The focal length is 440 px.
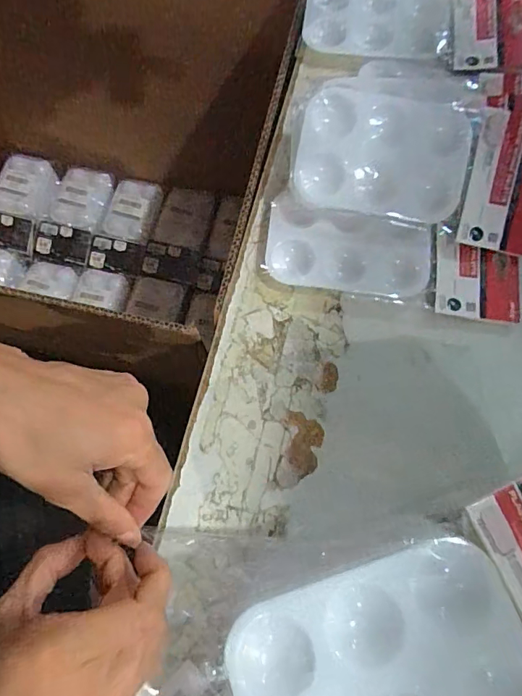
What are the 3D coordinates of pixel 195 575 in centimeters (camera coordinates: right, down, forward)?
(-4.4, 15.3, 28.4)

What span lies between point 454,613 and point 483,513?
47 millimetres

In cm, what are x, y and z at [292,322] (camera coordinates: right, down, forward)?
(2.3, -1.8, 34.6)

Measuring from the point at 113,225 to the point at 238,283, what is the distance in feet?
1.793

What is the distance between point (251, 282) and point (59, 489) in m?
0.213

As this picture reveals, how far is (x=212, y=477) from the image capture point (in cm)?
30.5

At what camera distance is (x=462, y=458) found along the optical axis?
318 millimetres

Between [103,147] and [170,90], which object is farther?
[103,147]

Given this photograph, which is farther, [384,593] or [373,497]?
[373,497]

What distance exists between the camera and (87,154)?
0.820 m

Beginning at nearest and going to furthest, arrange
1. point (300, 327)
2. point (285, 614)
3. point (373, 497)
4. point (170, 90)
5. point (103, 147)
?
point (285, 614) < point (373, 497) < point (300, 327) < point (170, 90) < point (103, 147)

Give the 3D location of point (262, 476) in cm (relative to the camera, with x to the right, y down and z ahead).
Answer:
(0.0, 9.1, 30.8)

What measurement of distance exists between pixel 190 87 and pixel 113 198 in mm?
245

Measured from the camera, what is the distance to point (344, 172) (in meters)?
0.348

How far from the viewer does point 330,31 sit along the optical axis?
417 mm

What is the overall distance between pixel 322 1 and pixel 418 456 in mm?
401

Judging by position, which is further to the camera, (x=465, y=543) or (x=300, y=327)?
(x=300, y=327)

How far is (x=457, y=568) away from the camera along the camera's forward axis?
0.633 ft

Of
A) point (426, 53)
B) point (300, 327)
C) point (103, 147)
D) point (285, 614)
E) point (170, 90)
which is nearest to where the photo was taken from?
point (285, 614)

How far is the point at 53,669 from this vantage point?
6.26 inches

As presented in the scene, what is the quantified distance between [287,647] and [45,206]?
0.841 meters

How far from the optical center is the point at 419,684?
0.588ft

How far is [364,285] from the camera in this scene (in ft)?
1.146
